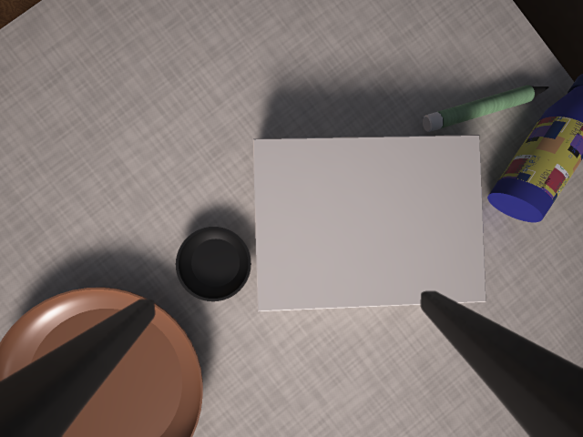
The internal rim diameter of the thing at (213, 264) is 2.3 inches.
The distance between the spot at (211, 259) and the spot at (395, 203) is 6.2 inches.
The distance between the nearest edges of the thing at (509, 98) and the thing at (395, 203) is 0.4 inches.
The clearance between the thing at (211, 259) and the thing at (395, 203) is 0.2 inches.
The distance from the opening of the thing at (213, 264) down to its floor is 0.4 inches.
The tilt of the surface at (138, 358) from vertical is 90°.
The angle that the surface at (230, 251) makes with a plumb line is 89°.
